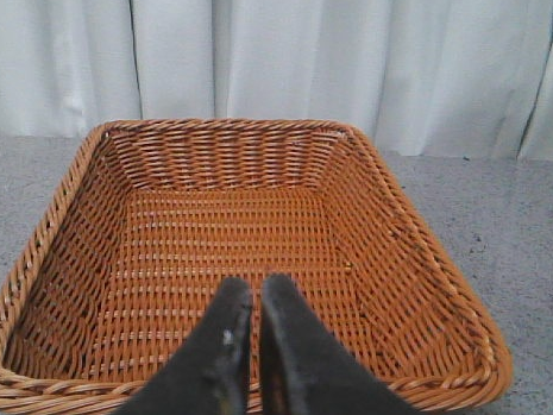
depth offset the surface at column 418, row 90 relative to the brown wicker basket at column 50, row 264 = 0.323 m
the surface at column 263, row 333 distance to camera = 0.095 m
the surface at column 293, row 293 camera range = 0.100 m
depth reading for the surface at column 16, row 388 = 0.234 m
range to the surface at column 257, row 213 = 0.490 m
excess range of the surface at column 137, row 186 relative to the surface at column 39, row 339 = 0.225 m
